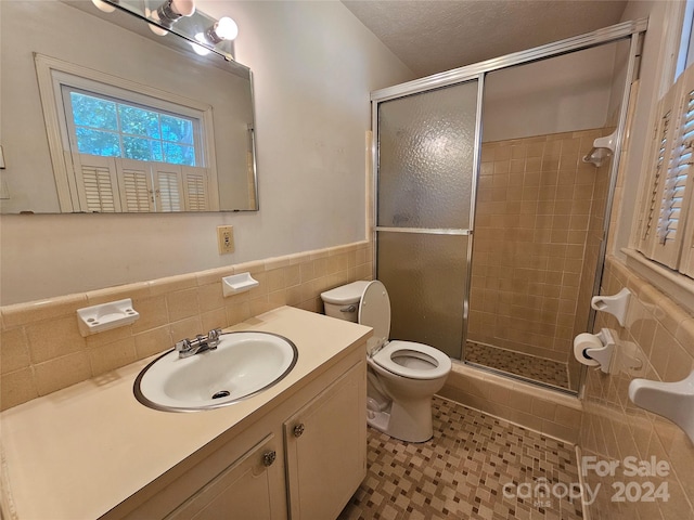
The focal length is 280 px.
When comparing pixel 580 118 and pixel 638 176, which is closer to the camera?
pixel 638 176

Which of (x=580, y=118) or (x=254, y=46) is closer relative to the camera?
(x=254, y=46)

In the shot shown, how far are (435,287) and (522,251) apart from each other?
95cm

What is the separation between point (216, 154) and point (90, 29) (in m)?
0.45

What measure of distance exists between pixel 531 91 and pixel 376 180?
1.44m

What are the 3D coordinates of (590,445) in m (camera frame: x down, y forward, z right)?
(0.83, 1.26, 1.08)

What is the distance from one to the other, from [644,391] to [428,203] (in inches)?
61.4

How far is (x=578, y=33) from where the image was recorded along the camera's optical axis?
1896 mm

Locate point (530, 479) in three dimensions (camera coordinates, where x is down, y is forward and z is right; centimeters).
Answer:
(106, 137, 89)

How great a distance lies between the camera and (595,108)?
201 cm

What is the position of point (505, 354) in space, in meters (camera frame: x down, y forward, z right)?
(0.82, 2.47, 1.38)

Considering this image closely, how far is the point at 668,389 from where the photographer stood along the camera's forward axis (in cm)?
48

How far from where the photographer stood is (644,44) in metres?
1.22

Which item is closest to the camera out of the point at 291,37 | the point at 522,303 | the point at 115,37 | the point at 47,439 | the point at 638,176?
the point at 47,439

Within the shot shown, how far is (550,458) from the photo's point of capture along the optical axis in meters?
1.49

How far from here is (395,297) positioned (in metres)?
2.20

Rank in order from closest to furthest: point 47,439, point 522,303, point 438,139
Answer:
point 47,439, point 438,139, point 522,303

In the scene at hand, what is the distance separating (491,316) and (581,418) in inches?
43.0

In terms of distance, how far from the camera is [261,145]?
1.28 meters

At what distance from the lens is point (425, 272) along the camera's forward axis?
2029 mm

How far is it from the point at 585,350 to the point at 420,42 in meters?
2.12

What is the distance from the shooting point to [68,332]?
31.4 inches

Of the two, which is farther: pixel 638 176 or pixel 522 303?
pixel 522 303
